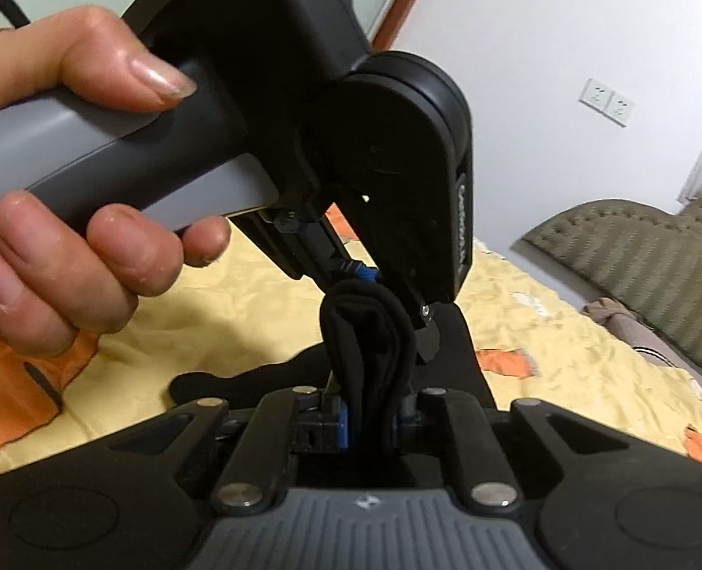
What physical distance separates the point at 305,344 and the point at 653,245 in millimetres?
1247

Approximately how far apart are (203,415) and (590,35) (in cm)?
157.0

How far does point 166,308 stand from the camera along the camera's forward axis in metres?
0.227

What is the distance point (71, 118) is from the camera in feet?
0.296

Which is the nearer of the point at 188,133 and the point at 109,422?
the point at 188,133

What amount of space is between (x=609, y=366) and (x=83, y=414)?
55.5 centimetres

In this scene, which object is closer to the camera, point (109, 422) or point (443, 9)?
point (109, 422)

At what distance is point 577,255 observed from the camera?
1176 millimetres

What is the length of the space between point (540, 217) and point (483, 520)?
4.545 feet

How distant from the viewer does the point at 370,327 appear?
111mm

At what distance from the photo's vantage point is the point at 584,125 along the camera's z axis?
1165 mm

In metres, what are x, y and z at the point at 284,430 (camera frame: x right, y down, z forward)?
(-0.013, 0.028, 0.080)

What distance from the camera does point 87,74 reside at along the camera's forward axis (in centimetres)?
8.4

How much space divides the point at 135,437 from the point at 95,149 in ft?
0.240

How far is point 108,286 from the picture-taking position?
4.06 inches

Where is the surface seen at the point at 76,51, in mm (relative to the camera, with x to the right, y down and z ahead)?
(-70, -58, 81)

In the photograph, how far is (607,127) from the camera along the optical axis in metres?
1.138

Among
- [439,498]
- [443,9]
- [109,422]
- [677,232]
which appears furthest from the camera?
[443,9]

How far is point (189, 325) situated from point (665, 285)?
1.354m

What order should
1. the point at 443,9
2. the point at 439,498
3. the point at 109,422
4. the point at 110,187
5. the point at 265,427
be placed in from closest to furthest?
the point at 439,498 → the point at 265,427 → the point at 110,187 → the point at 109,422 → the point at 443,9

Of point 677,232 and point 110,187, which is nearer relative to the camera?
point 110,187

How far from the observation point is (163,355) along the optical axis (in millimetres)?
198

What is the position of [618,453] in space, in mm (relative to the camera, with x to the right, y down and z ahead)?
(46, 30, 61)
